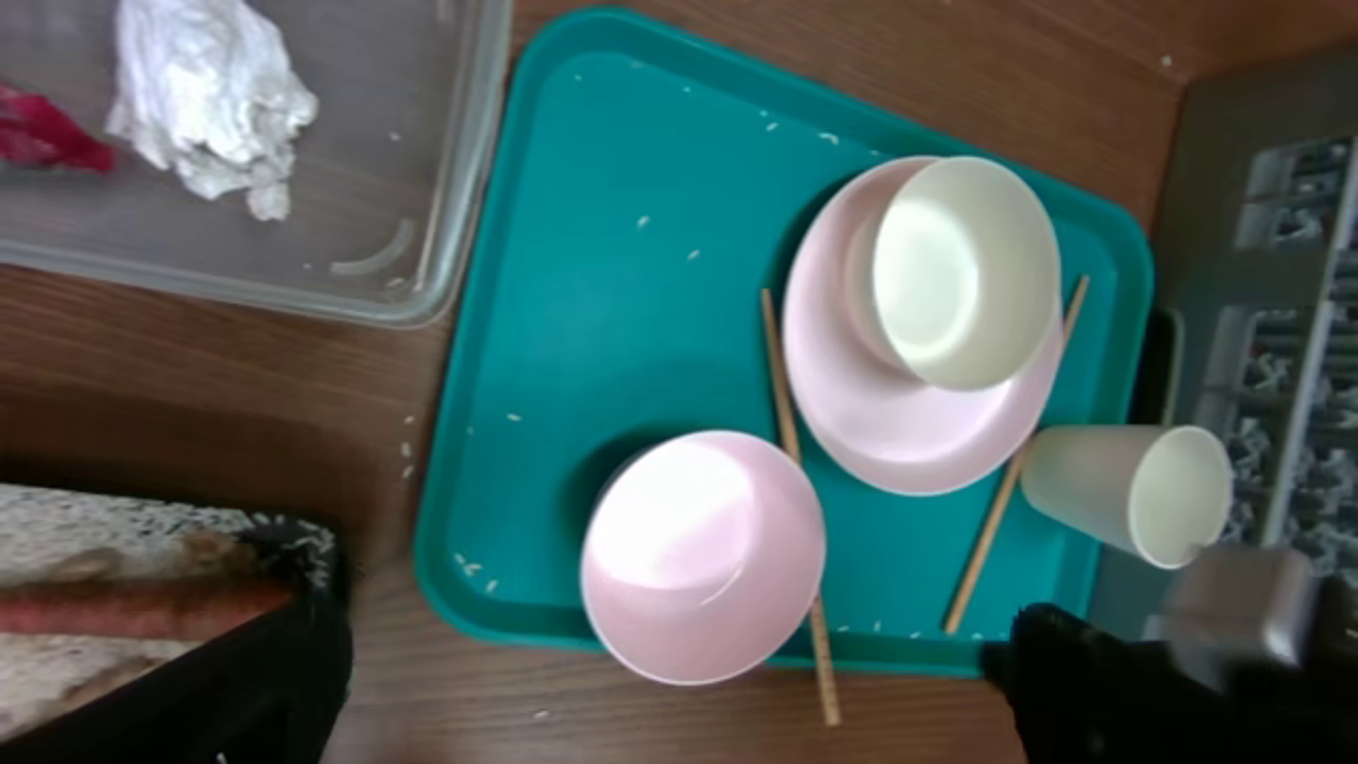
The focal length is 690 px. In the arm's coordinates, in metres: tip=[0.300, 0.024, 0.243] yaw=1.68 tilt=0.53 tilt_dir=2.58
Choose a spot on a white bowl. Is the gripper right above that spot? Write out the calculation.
White bowl: at (955, 257)
Going straight down, the gripper lands at: (499, 428)
Offset right in the image ≈ 0.253 m
Offset up in the image ≈ 0.093 m
Image right, in the arm's axes = (cos(yaw), sin(yaw)) = (cos(1.68), sin(1.68)) = (-0.109, 0.994)
Image up, in the arm's axes = (-sin(yaw), cos(yaw)) = (-0.994, -0.109)
Move = offset right × image right + offset up × image up = 0.253 × (-0.109, 0.994) + 0.093 × (-0.994, -0.109) = (-0.120, 0.241) m
Goal = tip + move = (0.300, 0.024) + (-0.120, 0.241) = (0.180, 0.265) m
Distance to move = √((-0.120)² + 0.241²) = 0.269 m
Lined up (within 0.02 m)? 0.269 ≥ 0.02, so no
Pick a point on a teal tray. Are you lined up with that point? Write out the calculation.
Teal tray: at (682, 151)
Going straight down, the gripper lands at: (499, 428)
Offset right in the image ≈ 0.090 m
Offset up in the image ≈ 0.139 m
Image right, in the arm's axes = (cos(yaw), sin(yaw)) = (cos(1.68), sin(1.68)) = (-0.109, 0.994)
Image up, in the arm's axes = (-sin(yaw), cos(yaw)) = (-0.994, -0.109)
Move = offset right × image right + offset up × image up = 0.090 × (-0.109, 0.994) + 0.139 × (-0.994, -0.109) = (-0.148, 0.074) m
Goal = tip + move = (0.300, 0.024) + (-0.148, 0.074) = (0.152, 0.098) m
Distance to move = √((-0.148)² + 0.074²) = 0.165 m
Lined up (within 0.02 m)? 0.165 ≥ 0.02, so no
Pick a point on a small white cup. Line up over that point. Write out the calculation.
Small white cup: at (1129, 484)
Going straight down, the gripper lands at: (499, 428)
Offset right in the image ≈ 0.309 m
Offset up in the image ≈ -0.029 m
Image right, in the arm's axes = (cos(yaw), sin(yaw)) = (cos(1.68), sin(1.68)) = (-0.109, 0.994)
Image up, in the arm's axes = (-sin(yaw), cos(yaw)) = (-0.994, -0.109)
Move = offset right × image right + offset up × image up = 0.309 × (-0.109, 0.994) + (-0.029) × (-0.994, -0.109) = (-0.005, 0.310) m
Goal = tip + move = (0.300, 0.024) + (-0.005, 0.310) = (0.295, 0.334) m
Distance to move = √((-0.005)² + 0.310²) = 0.310 m
Lined up to begin with (within 0.02 m)? 0.310 ≥ 0.02, so no
